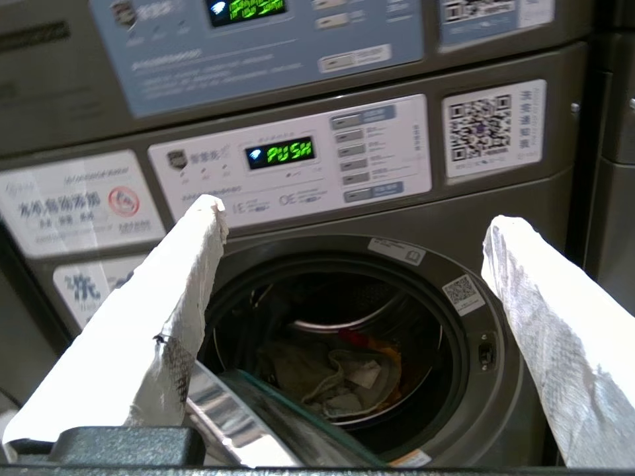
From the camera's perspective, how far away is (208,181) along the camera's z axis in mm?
451

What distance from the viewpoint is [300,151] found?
437 millimetres

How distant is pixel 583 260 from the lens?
0.556 meters

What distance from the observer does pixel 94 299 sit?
52.6cm
